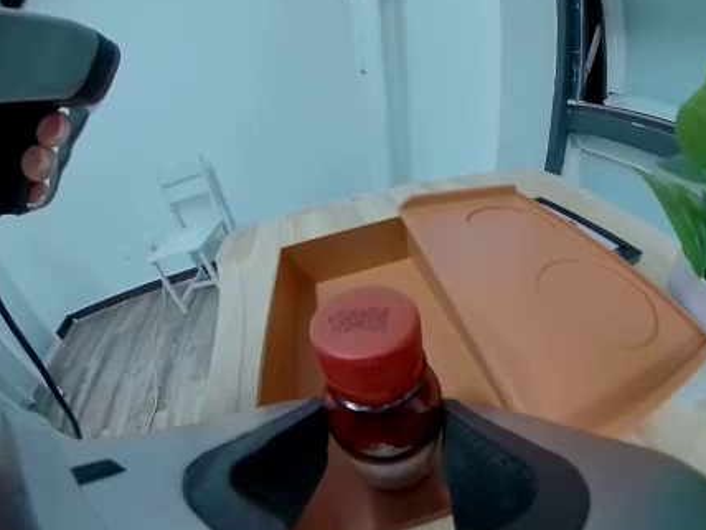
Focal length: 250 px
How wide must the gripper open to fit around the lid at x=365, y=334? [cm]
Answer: 3.3 centimetres.
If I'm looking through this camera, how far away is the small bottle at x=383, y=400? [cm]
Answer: 8.2 centimetres.
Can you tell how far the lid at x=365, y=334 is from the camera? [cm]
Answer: 7.5 centimetres.
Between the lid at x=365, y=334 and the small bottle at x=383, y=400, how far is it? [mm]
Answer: 26 millimetres.
